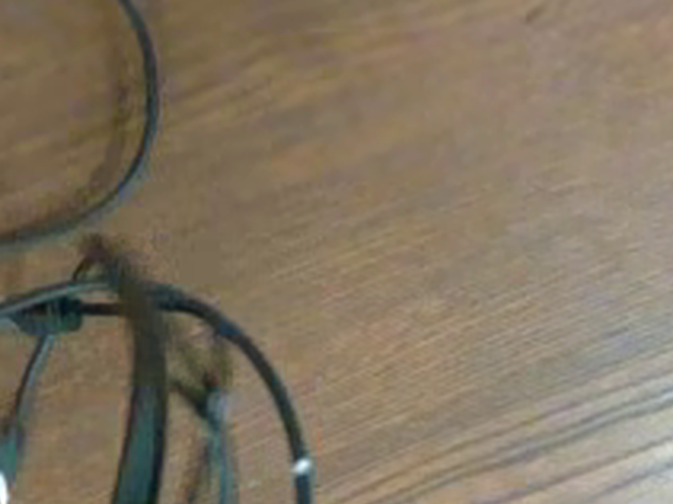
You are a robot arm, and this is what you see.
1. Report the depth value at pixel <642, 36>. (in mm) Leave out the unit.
400
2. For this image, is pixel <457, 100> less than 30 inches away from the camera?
Yes
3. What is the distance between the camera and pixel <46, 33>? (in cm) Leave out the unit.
34.3
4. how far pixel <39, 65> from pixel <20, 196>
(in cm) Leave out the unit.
4.6
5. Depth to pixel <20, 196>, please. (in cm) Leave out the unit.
33.5
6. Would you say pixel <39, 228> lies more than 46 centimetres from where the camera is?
No
